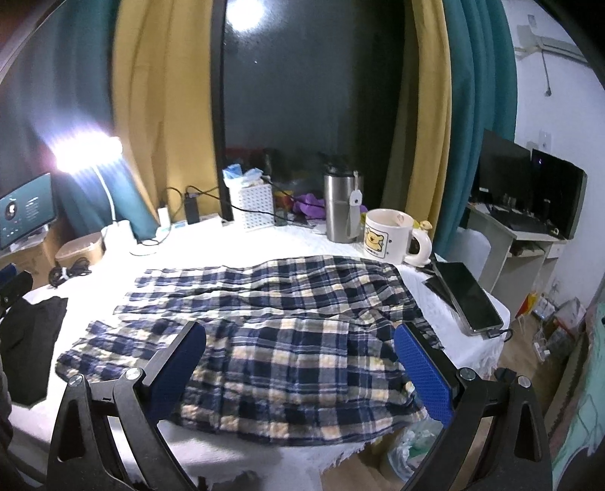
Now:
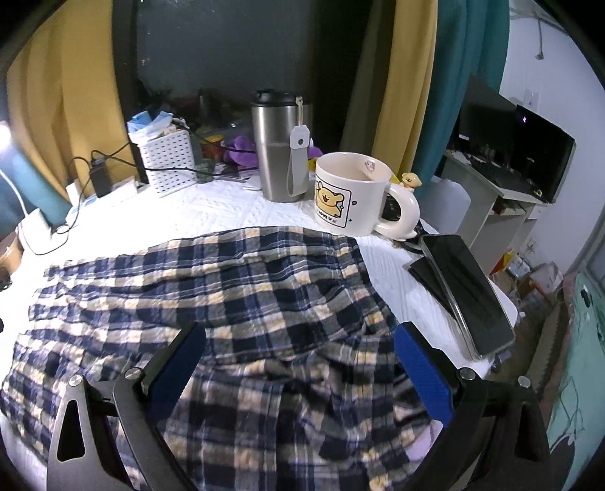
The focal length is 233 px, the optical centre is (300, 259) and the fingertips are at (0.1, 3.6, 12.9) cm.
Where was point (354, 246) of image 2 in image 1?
[393, 267]
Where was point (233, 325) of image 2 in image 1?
[320, 308]
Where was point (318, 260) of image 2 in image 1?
[373, 271]
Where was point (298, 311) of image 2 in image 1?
[359, 301]
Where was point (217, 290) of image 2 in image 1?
[308, 288]
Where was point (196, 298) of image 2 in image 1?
[293, 293]
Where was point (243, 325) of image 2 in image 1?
[326, 307]
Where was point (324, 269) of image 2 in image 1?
[378, 275]
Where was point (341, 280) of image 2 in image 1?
[388, 281]
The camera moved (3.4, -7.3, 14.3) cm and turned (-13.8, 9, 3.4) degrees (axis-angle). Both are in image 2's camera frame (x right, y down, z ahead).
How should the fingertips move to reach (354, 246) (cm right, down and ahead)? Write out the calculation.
In image 1: (393, 267)
Lens distortion: small
Without the rotation = (393, 267) rotated by (13.8, -9, -3.4) degrees = (353, 207)
Shift in y = 207 − 246 = -39 px
Pixels from centre = 207 − 259 = -52 px
Depth = (focal length × move down − pixels from centre × move ahead) ÷ shift = (233 × (-7.3) − (-52) × 14.3) ÷ (-39) = (-1700.9 − (-743.6)) ÷ (-39) = -957.3 ÷ (-39) = 24.5 cm
Right of the camera ≈ 5.9 cm
Down from the camera ≈ -1.4 cm
From the fingertips = (right, down, depth) − fingertips = (5.9, -1.4, 24.5) − (0.1, 3.6, 12.9) = (5.8, -5.0, 11.6) cm
Would closing now pinch that exact spot? no
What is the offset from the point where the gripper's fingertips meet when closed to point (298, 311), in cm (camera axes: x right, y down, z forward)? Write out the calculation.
In image 1: (359, 301)
Lens distortion: small
Without the rotation = (359, 301) rotated by (13.8, -9, -3.4) degrees = (321, 242)
Shift in y = 242 − 311 = -69 px
Pixels from centre = 242 − 259 = -17 px
Depth = (focal length × move down − pixels from centre × move ahead) ÷ shift = (233 × (-7.3) − (-17) × 14.3) ÷ (-69) = (-1700.9 − (-243.1)) ÷ (-69) = -1457.8 ÷ (-69) = 21.1 cm
Right of the camera ≈ -0.1 cm
Down from the camera ≈ 4.9 cm
From the fingertips = (right, down, depth) − fingertips = (-0.1, 4.9, 21.1) − (0.1, 3.6, 12.9) = (-0.2, 1.3, 8.2) cm
Would closing now pinch that exact spot? no
